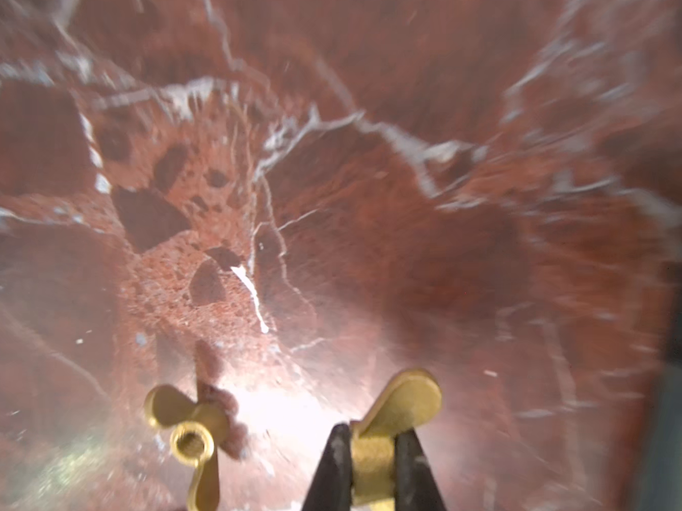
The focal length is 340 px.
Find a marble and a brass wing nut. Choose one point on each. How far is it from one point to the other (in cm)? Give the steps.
Marble: pixel (266, 170), depth ≈ 12.7 cm
Brass wing nut: pixel (199, 421), depth ≈ 13.1 cm
Gap across the image ≈ 9.2 cm
Depth gap = 13.1 − 12.7 = 0.4 cm
Total distance = √(gap across the image² + depth gap²) = √(9.2² + 0.4²) = 9.2 cm
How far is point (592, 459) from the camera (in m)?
0.13
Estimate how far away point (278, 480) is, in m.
0.14
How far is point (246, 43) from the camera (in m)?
0.12
